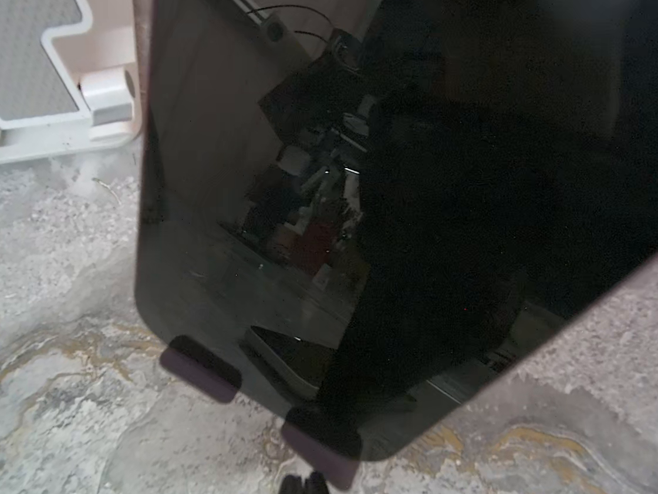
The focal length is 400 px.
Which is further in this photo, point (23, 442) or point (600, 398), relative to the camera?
point (600, 398)

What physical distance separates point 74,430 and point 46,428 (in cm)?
1.0

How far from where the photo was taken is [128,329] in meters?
0.138

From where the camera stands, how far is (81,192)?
0.484ft

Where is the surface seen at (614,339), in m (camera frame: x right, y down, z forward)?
(0.105, 0.033, 0.152)

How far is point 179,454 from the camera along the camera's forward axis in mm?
130

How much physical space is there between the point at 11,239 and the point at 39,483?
0.275 ft

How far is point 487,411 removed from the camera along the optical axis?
14.3 centimetres

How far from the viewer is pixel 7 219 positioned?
143mm

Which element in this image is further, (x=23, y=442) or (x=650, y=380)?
(x=650, y=380)

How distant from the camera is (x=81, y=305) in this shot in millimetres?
138

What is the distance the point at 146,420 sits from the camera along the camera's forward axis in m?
0.132

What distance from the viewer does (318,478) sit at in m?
0.085

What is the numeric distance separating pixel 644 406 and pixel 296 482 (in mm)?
137

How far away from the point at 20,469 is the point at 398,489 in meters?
0.131

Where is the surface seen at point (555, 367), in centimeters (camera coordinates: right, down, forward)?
(8.2, 4.2, 14.8)
